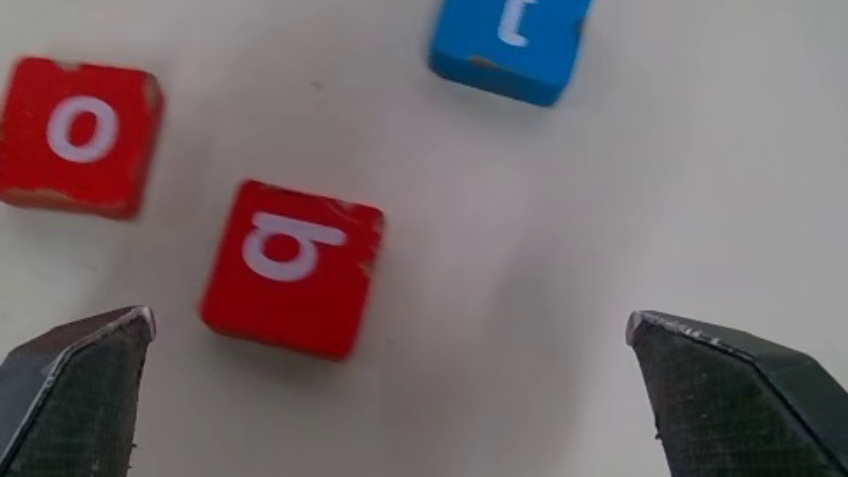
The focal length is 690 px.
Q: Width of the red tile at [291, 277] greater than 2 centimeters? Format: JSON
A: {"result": true}
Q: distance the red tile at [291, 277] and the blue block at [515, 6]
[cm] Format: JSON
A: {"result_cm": 7.9}
